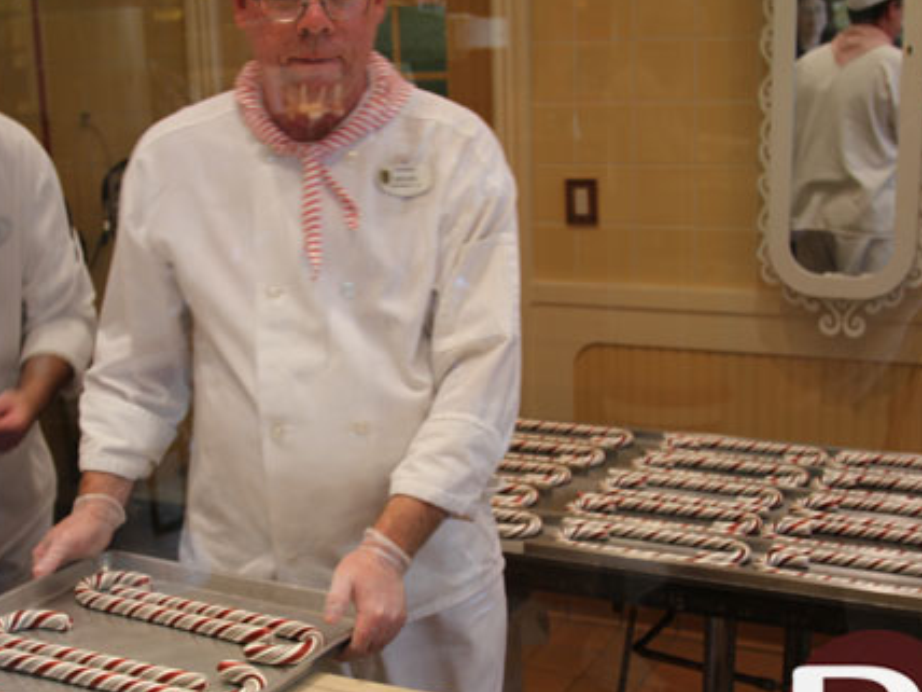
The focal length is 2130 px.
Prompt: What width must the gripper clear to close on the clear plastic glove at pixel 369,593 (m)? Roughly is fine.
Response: 0.1 meters.

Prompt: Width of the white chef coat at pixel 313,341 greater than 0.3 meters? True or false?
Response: True.

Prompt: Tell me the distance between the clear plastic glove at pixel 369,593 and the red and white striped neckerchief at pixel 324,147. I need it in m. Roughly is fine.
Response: 0.6 meters.

